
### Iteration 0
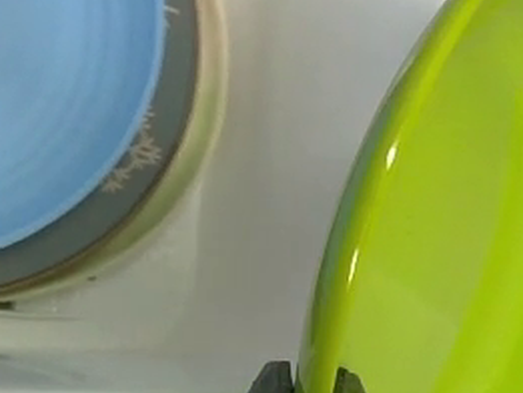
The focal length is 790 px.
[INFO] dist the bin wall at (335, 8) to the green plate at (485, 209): 6 in.
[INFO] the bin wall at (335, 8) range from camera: 13 in.
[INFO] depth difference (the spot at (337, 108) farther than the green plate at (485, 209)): 5 in.

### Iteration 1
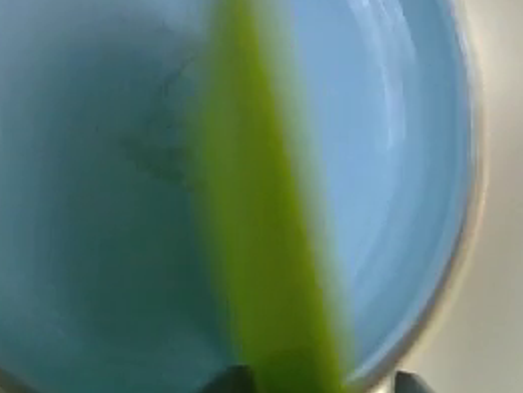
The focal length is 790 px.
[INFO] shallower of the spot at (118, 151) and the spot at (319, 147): The spot at (118, 151).

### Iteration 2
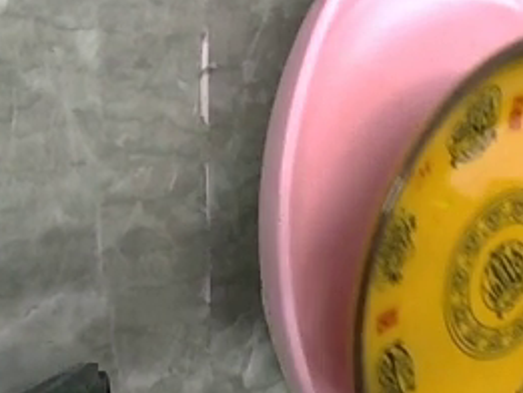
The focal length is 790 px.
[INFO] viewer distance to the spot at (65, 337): 9 in.
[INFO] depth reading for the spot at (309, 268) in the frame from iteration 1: 6 in.

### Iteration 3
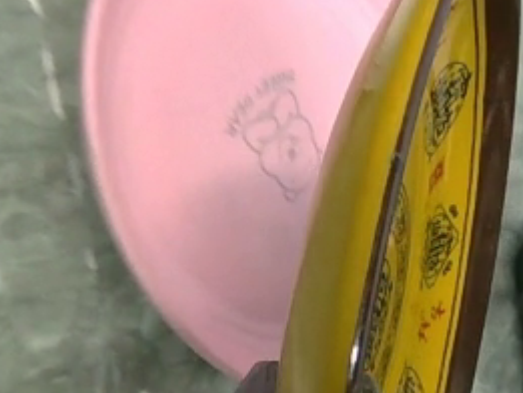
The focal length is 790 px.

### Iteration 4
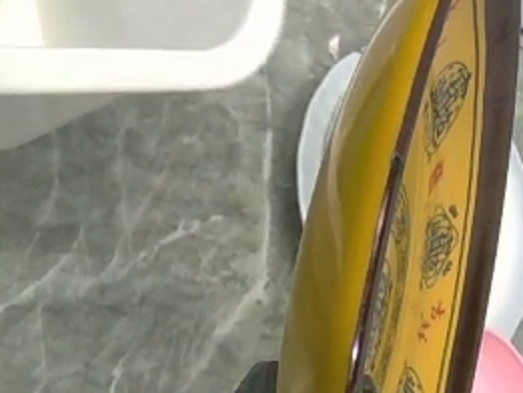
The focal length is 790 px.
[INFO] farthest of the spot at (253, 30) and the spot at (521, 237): The spot at (521, 237).
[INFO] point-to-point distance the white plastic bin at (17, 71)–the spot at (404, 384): 5 in.
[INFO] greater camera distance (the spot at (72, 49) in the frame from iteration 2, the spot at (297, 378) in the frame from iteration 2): The spot at (72, 49) in the frame from iteration 2.
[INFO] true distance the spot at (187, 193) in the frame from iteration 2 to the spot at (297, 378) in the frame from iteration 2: 3 in.

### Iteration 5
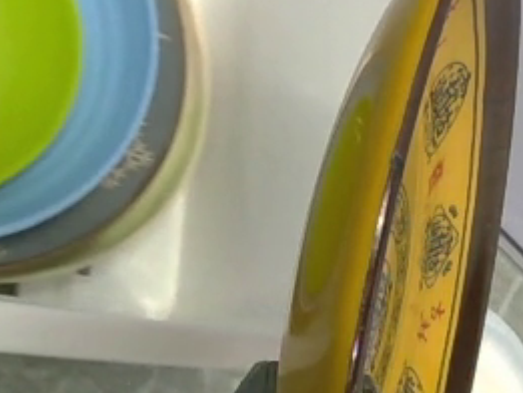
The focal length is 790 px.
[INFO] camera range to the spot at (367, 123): 4 in.
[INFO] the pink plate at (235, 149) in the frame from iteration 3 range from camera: 12 in.
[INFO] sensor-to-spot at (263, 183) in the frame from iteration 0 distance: 14 in.
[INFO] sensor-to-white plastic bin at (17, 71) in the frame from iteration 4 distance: 8 in.
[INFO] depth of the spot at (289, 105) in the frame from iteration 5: 15 in.
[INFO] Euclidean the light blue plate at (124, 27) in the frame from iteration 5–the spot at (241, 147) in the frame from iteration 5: 3 in.
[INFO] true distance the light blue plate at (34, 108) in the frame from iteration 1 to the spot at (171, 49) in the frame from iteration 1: 2 in.
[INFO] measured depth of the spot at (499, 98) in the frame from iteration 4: 8 in.
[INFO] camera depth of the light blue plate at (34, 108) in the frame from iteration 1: 9 in.
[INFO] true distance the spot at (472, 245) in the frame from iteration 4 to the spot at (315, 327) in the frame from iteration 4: 5 in.
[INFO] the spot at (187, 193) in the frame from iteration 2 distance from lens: 10 in.
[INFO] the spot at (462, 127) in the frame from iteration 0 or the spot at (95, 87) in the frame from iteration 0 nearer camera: The spot at (462, 127) in the frame from iteration 0.
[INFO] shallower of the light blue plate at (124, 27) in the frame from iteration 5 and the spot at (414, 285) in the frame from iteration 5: The spot at (414, 285) in the frame from iteration 5.
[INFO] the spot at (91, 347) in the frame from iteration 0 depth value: 14 in.
